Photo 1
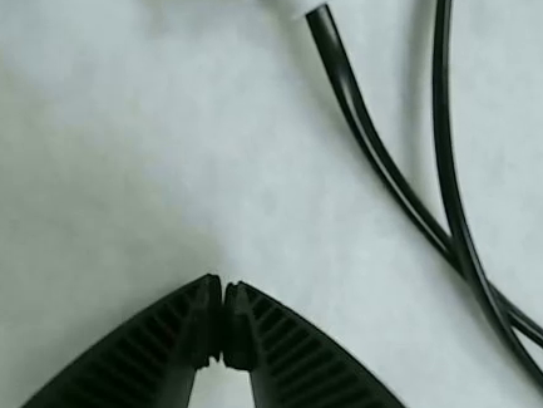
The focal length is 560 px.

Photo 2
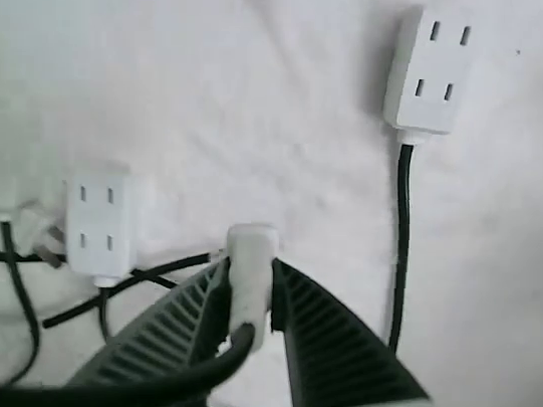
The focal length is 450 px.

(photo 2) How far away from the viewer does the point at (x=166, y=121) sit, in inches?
8.3 in
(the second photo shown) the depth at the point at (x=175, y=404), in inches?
3.2 in
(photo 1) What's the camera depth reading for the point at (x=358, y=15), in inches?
5.2 in
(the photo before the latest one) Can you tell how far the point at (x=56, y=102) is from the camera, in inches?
4.8 in
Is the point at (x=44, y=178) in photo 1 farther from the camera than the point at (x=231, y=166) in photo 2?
nope
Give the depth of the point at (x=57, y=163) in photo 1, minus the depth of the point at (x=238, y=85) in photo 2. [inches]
-3.3 in
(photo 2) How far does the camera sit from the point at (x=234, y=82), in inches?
8.1 in
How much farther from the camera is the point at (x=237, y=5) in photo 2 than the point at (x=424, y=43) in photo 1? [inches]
2.4 in
